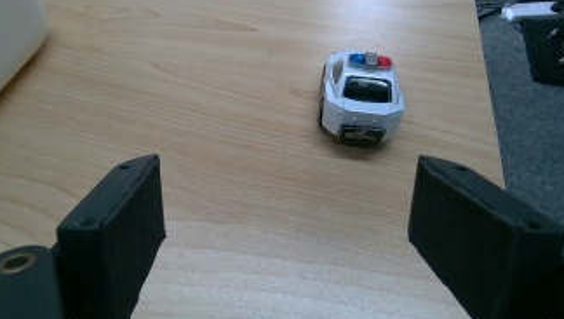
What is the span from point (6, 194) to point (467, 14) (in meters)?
0.318

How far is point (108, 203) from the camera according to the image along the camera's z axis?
0.240 feet

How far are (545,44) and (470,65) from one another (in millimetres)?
1289

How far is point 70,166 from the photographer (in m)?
0.189

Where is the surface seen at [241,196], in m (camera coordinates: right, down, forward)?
(-0.021, 0.018, 0.186)

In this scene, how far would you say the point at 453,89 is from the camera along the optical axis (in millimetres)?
238

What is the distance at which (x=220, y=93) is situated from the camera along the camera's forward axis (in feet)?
0.740

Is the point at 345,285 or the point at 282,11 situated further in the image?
the point at 282,11

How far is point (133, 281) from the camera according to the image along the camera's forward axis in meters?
0.077

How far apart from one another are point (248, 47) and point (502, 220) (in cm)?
20.8

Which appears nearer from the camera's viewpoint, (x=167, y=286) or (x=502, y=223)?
(x=502, y=223)

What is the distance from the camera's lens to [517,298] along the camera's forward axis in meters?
0.073

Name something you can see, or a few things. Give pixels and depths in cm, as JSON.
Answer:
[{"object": "white toy police car", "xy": [361, 95], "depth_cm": 19.1}]

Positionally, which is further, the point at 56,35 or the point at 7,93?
the point at 56,35

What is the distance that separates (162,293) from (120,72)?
0.145 m

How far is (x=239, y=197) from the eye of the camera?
7.29 inches

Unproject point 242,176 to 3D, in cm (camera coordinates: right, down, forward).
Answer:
(-2.0, 0.9, 19.2)

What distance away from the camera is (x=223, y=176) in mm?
191
